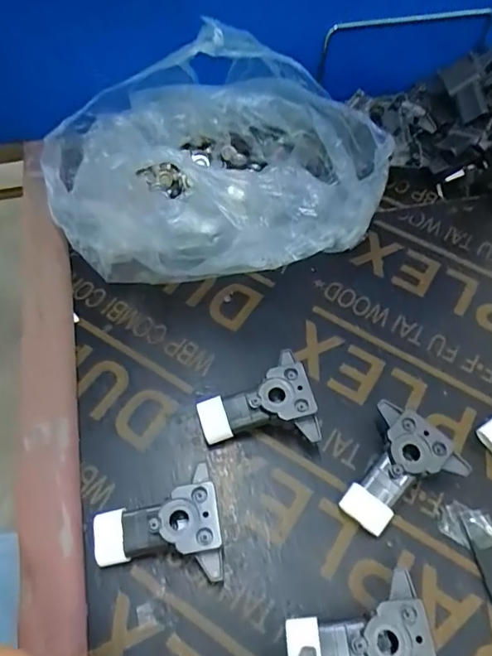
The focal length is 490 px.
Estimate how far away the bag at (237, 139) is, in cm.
34.9
